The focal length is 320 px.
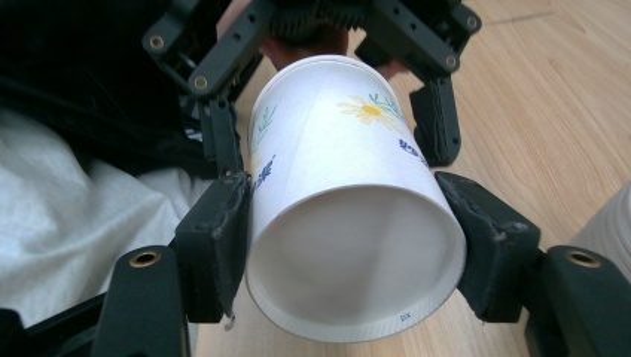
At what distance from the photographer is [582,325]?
0.163ft

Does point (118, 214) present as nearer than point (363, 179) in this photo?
No

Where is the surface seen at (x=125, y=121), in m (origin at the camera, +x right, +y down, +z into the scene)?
(-0.180, -0.054, 0.306)

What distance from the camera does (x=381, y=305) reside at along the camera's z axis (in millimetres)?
81

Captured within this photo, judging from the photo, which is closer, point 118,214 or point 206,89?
point 206,89

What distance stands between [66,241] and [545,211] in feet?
1.100

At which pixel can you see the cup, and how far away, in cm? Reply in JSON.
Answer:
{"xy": [350, 246], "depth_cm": 7.3}

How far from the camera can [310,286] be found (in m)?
0.078

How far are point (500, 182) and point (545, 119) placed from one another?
86 mm

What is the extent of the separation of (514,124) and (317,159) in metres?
0.282

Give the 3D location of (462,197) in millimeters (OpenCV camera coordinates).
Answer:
(37, 5, 80)

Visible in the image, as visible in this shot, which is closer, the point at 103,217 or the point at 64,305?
the point at 64,305

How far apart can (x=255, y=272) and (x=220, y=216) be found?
0.052ft

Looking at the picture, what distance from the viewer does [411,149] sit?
8.3 centimetres

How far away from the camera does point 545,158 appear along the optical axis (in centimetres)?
25.9

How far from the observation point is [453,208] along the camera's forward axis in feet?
0.267

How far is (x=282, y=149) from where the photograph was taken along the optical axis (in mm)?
83

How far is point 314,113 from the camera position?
0.285ft
